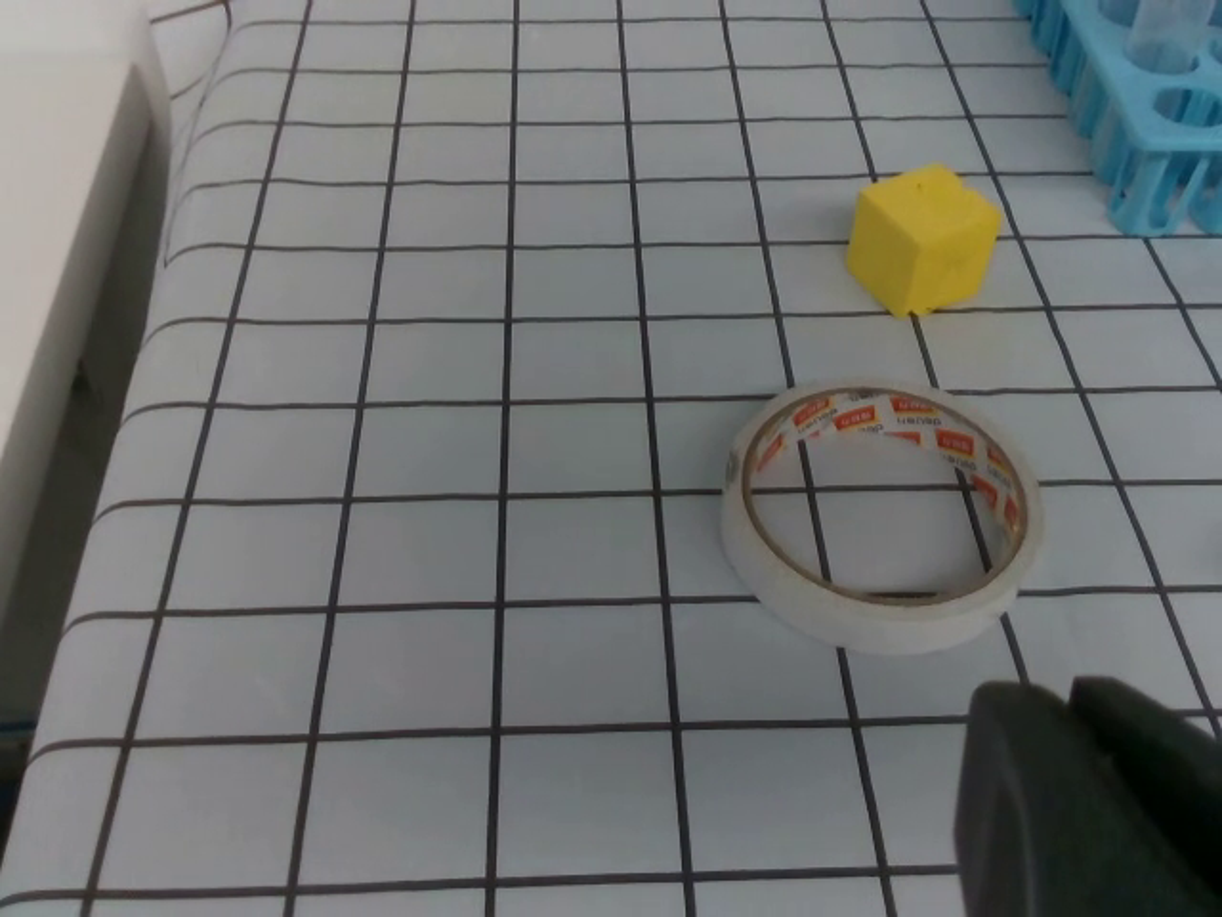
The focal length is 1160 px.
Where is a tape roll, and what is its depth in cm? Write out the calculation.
Pixel: (927, 419)
Opposite edges: (722, 517), (1041, 517)
Size in pixels = 1041 - 722 = 319 px
Actual size ≈ 9.8 cm
Depth = focal length · actual size / size in pixels = 1160 · 9.8 / 319 = 35.6 cm
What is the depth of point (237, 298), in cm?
44.9
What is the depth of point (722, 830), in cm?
31.3
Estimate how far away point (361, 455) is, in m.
0.398
